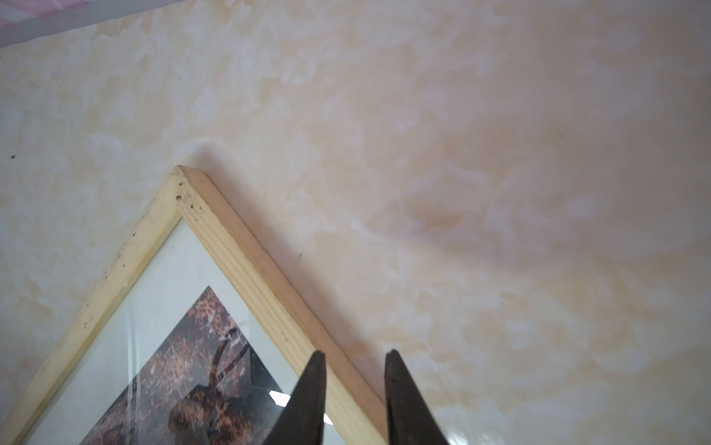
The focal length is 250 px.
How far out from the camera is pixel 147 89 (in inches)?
7.87

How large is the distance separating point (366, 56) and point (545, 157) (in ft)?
0.37

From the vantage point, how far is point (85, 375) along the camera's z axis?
8.48 inches

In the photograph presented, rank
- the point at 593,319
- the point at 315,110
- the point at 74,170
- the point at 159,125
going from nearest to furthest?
the point at 593,319, the point at 315,110, the point at 159,125, the point at 74,170

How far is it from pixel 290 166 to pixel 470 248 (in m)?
0.12

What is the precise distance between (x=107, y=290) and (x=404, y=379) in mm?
250

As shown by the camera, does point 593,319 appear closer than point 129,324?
Yes

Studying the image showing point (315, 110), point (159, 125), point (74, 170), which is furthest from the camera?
point (74, 170)

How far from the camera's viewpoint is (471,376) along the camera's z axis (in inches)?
5.39

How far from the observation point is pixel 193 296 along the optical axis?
0.18m

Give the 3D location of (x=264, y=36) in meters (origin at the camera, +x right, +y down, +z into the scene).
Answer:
(-0.061, -0.119, 0.170)

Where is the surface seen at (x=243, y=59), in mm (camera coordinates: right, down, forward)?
(-78, -108, 175)

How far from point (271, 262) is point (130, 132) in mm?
166

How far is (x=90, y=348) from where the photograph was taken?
0.21 metres

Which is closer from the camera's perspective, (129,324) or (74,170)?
(129,324)

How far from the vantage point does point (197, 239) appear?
179 millimetres

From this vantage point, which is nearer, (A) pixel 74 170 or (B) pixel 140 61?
(B) pixel 140 61

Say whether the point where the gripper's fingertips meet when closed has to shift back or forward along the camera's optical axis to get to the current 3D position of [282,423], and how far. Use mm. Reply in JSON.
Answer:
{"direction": "back", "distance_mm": 32}

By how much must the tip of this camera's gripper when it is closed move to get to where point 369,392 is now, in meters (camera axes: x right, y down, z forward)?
(0.010, 0.044, 0.055)

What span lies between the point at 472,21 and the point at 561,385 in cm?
18.4

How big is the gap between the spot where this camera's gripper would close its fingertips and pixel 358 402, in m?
0.06

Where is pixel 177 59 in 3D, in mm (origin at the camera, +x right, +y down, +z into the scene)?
(-136, -118, 191)

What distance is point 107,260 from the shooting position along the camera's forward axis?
0.708 ft

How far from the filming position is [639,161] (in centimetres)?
11.6

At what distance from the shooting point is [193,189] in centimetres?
16.7

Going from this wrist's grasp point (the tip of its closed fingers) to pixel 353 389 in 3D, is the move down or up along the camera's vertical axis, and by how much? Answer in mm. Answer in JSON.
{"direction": "down", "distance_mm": 40}

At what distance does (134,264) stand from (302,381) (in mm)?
194
